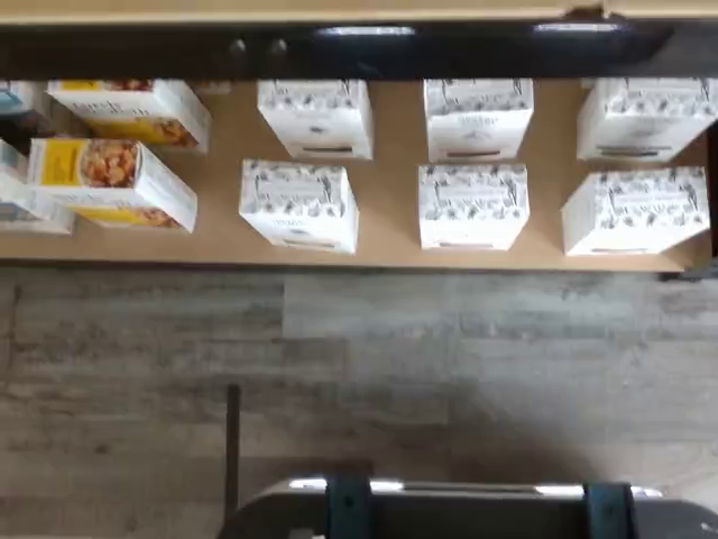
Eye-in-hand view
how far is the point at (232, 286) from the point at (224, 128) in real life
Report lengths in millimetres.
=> 236 mm
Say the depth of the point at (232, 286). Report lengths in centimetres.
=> 103.6 cm
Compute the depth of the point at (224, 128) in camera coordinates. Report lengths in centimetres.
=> 100.3 cm
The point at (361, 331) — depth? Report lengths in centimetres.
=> 100.8 cm
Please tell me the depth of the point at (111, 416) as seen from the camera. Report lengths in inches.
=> 40.2 in
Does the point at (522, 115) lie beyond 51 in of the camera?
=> no
